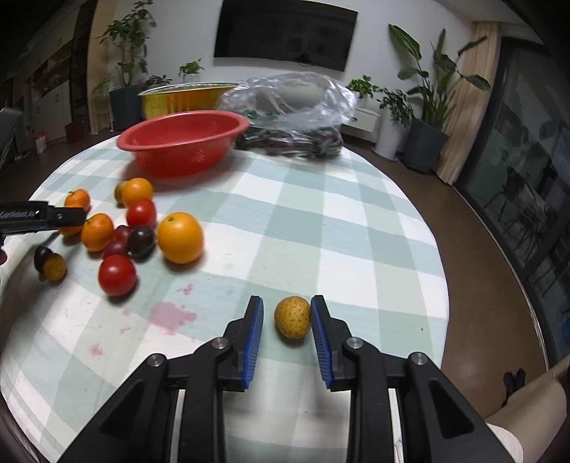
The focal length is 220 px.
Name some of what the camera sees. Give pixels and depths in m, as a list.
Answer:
- small speckled yellow fruit (292, 317): 0.122 m

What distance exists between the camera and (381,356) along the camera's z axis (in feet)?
0.226

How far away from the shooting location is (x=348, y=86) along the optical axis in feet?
5.262

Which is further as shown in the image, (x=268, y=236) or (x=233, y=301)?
(x=268, y=236)

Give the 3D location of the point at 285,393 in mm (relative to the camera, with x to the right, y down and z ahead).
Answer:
(0, 86, 108)

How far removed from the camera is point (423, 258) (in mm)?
215

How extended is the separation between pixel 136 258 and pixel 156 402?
145mm

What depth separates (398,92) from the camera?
1546mm

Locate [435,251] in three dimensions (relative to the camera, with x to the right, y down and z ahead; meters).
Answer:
(0.188, 0.006, 0.229)

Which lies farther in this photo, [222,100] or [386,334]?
[222,100]

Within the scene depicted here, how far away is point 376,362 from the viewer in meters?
0.066

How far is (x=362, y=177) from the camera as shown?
13.28 inches

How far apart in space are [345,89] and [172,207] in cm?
30.6

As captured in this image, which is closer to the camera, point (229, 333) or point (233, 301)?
point (229, 333)

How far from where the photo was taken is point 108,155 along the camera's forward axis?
0.292 metres

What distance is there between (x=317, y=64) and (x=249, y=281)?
2372 millimetres

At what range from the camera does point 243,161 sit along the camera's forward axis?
0.996ft

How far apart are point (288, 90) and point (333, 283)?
0.392 metres
